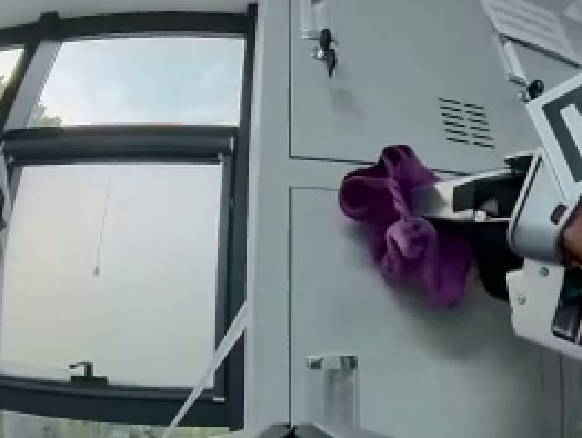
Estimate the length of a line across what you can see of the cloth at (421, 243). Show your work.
Actual span ≈ 12.7 cm
Edges: (373, 165), (458, 303)
Span in pixels = √((458 − 373)² + (303 − 165)²) = 162 px
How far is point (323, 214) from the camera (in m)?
0.292
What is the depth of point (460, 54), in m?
0.375
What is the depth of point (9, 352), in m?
0.855
